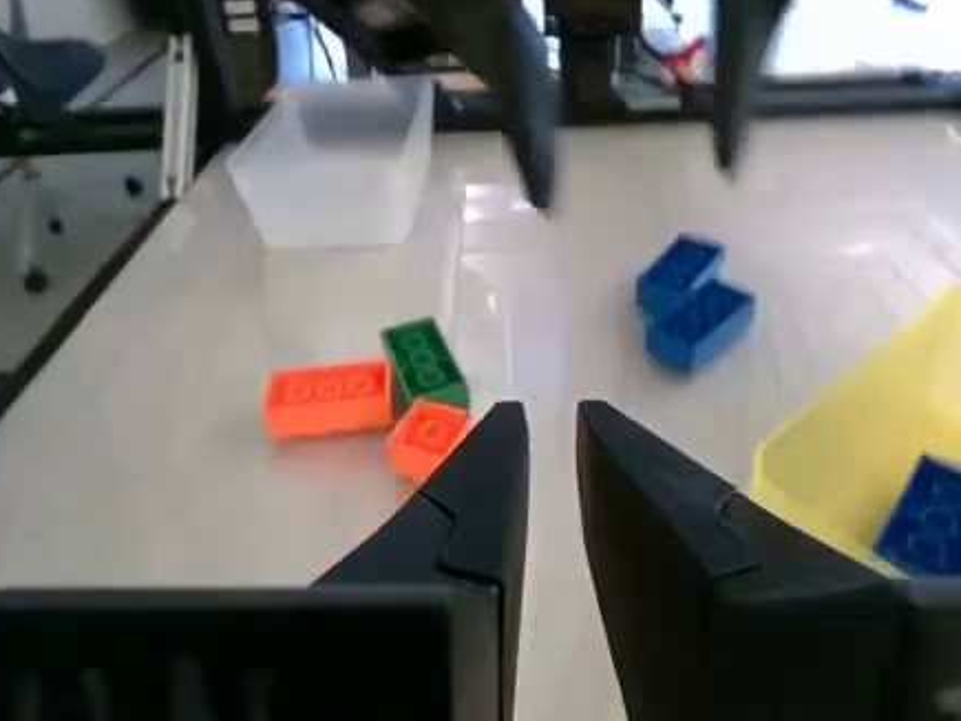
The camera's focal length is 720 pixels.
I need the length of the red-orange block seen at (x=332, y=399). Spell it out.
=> Six centimetres
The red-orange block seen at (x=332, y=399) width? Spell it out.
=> Four centimetres
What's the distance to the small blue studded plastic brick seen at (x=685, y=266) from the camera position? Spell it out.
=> Forty-four centimetres
